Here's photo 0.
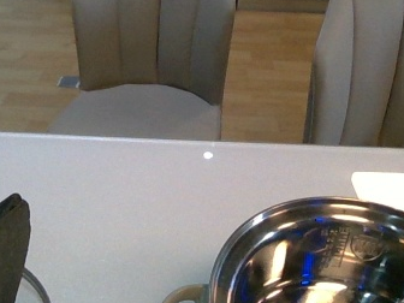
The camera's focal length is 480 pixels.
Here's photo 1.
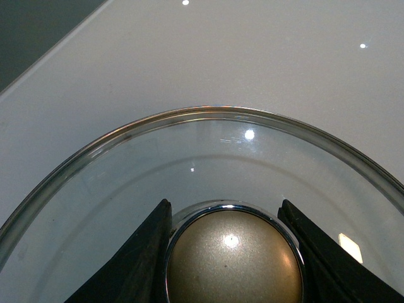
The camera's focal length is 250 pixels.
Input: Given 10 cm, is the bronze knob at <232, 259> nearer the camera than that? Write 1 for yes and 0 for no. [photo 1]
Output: 1
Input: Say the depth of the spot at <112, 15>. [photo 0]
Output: Maybe 141.9 cm.
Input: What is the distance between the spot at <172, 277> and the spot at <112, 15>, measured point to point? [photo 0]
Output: That's roughly 105.3 cm.
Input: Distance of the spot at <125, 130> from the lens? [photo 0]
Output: That's 130.9 cm.
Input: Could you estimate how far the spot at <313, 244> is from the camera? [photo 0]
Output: Close to 43.7 cm.
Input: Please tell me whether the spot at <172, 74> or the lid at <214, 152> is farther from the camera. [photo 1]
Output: The spot at <172, 74> is farther.
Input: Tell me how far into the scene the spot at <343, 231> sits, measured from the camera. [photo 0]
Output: Its depth is about 43.8 cm.
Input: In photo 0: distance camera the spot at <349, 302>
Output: Roughly 45.7 cm.
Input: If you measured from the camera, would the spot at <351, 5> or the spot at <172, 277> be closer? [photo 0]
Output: The spot at <172, 277> sits closer.
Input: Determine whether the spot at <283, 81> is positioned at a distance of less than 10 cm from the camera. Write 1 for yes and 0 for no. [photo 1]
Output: 0
